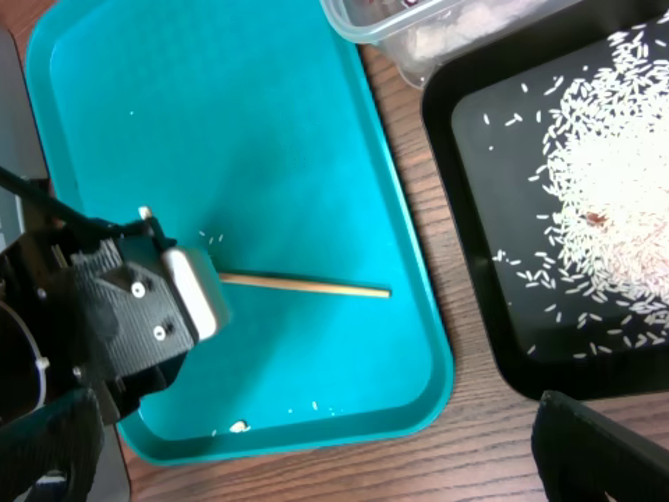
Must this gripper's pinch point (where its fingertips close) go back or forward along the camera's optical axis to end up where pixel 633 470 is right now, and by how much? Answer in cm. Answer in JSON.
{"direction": "back", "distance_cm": 2.6}

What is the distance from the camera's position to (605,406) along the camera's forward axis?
26.0cm

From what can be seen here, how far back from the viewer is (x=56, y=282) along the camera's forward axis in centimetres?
19.9

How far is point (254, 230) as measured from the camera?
33.8cm

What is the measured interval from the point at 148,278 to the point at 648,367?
0.255m

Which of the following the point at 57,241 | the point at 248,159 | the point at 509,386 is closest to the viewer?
the point at 57,241

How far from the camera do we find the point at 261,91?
32.8cm

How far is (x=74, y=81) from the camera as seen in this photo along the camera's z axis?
0.402 meters

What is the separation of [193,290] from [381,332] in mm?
154

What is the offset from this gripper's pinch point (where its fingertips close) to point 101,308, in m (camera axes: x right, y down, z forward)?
(-0.097, -0.009, 0.096)

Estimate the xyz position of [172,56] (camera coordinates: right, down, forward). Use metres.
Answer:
(-0.131, -0.157, 0.357)

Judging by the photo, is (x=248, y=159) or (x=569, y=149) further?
(x=248, y=159)

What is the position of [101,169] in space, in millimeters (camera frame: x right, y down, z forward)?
(-210, -73, 396)

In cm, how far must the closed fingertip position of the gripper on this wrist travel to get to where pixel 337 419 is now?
24.2

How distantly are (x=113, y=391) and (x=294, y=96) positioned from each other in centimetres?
22.0

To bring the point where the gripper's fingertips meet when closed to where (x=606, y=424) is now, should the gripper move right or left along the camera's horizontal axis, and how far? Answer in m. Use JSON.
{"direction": "right", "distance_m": 0.050}

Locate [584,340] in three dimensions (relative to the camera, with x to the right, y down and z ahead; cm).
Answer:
(14.2, 5.1, 26.1)

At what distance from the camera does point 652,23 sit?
0.238 meters

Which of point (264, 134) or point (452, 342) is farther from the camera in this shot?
point (264, 134)

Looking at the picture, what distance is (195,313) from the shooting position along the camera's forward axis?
18.8cm

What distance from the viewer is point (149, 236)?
0.607ft

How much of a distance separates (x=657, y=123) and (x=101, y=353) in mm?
297

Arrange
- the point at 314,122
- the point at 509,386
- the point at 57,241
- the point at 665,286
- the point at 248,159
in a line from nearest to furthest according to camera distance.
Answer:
the point at 57,241
the point at 665,286
the point at 509,386
the point at 314,122
the point at 248,159

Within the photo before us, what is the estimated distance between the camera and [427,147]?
11.36 inches

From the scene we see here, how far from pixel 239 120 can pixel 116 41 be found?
0.148 meters

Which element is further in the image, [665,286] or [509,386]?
[509,386]

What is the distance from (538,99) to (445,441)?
21.8 centimetres
